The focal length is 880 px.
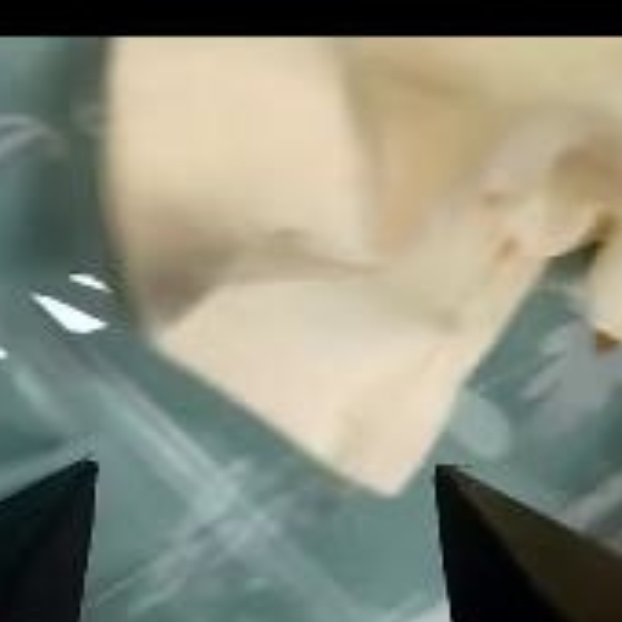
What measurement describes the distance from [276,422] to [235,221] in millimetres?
63

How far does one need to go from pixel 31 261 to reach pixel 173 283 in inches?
1.26

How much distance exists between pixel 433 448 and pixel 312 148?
13.9cm

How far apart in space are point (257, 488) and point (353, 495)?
4.7 cm

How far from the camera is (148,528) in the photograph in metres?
0.202

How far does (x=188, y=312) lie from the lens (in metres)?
0.177

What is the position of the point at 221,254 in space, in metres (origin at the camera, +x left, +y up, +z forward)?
(0.018, 0.011, 0.175)

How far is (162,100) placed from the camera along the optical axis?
0.486ft

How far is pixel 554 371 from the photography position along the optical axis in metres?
0.321

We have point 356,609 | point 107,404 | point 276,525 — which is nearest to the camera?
point 107,404

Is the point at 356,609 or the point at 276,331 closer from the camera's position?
the point at 276,331

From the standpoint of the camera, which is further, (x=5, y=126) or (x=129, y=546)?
(x=129, y=546)

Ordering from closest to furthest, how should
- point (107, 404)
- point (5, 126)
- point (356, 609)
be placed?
1. point (5, 126)
2. point (107, 404)
3. point (356, 609)

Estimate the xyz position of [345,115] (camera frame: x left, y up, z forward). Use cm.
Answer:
(-0.7, 3.9, 17.8)

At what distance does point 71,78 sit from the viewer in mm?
136

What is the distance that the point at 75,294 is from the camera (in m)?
0.155

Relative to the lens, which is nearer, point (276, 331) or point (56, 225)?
point (56, 225)

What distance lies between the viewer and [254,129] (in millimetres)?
165

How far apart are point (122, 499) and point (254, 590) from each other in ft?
0.251

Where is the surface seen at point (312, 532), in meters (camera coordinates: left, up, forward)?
(-0.001, -0.066, 0.257)

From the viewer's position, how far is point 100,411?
174mm

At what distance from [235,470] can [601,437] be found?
0.234 meters

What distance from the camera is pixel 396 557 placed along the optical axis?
12.14 inches
